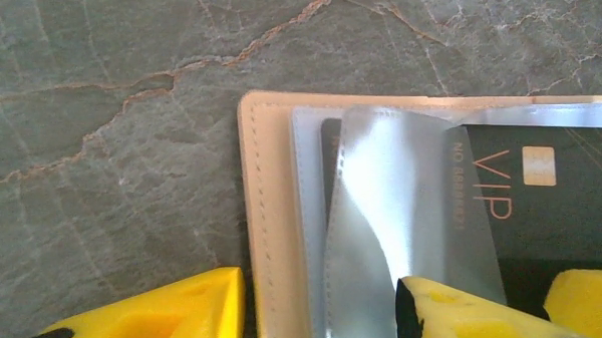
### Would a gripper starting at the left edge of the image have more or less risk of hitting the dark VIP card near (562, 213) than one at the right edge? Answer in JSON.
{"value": "less"}

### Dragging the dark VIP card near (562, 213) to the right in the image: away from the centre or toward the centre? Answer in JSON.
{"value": "away from the centre"}

